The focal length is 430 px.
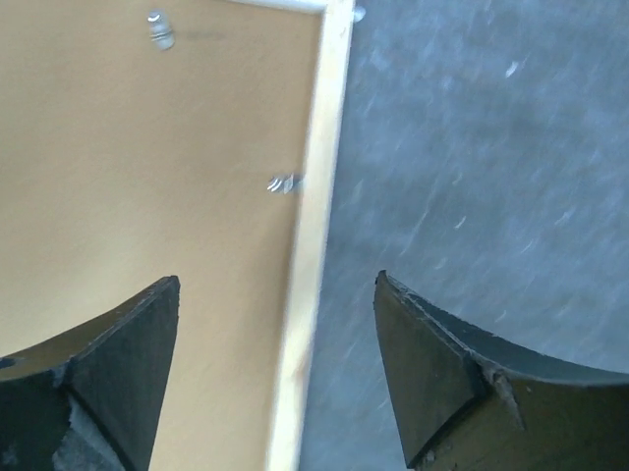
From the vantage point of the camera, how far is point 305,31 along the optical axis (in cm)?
23.6

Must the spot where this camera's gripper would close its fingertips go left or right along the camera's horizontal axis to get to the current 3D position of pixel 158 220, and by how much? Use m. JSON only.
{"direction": "left", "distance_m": 0.071}

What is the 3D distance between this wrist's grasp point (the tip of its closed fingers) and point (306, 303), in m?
0.088

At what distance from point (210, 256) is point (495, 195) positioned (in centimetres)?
17.1

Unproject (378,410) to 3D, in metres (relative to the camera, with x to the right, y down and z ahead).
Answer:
(0.038, 0.105, 0.256)

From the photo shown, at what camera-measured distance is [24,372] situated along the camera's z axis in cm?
6.4

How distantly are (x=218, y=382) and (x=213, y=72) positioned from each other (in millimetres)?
172

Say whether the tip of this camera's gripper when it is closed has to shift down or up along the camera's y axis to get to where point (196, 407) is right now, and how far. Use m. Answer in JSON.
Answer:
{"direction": "down", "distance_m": 0.079}

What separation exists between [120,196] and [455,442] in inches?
7.93

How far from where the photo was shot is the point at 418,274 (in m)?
0.256

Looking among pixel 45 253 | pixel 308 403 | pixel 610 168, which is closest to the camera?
pixel 45 253

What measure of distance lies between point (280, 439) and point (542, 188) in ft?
0.698

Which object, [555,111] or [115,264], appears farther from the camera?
[555,111]

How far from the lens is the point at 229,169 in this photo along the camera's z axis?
23.2 centimetres

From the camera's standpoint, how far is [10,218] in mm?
214

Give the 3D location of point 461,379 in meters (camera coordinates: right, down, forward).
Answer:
(0.027, 0.026, 0.080)

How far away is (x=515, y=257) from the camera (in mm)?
265

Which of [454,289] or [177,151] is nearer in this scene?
[177,151]

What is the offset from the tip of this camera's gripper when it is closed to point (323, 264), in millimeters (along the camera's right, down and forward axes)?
(19, -1, 98)

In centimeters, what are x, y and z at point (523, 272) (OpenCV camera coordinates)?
(12.5, 2.2, 26.6)

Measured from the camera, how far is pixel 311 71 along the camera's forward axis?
0.779 ft

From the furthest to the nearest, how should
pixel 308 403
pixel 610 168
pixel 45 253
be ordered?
pixel 610 168 > pixel 308 403 > pixel 45 253

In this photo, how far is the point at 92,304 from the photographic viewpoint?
0.220 metres

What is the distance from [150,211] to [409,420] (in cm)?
17.2

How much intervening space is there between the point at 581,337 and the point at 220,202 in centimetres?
23.4

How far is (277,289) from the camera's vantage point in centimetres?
23.6

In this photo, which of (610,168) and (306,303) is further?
(610,168)
